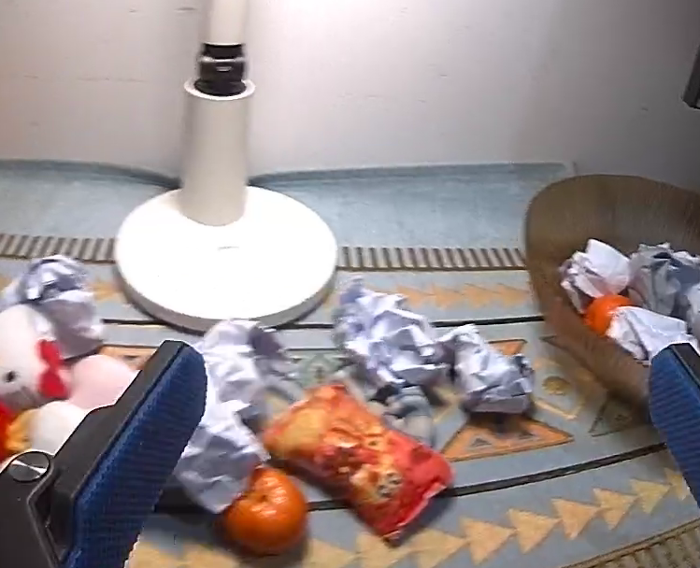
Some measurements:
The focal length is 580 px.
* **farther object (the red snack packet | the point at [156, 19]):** point at [156, 19]
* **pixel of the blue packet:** not found
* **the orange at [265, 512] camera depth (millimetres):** 233
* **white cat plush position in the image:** [8, 376]
